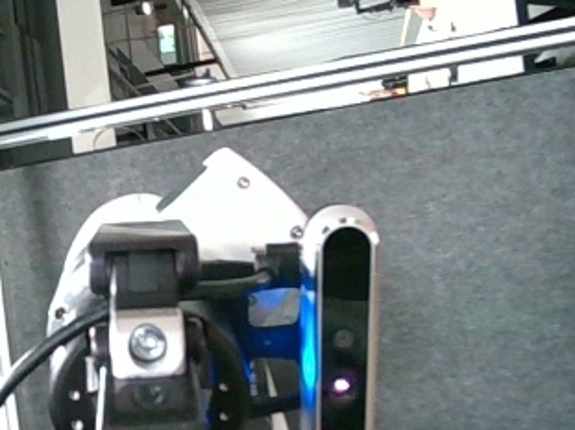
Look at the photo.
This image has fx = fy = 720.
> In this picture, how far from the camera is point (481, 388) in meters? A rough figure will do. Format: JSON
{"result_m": 1.3}
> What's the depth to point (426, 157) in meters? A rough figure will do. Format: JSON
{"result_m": 1.4}
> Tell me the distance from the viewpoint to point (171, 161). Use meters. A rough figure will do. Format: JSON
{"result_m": 1.4}
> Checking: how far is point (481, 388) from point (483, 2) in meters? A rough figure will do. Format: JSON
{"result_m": 1.3}
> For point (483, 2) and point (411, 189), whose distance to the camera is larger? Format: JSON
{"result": "point (483, 2)"}
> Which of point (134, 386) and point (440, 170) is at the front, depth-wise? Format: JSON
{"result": "point (134, 386)"}
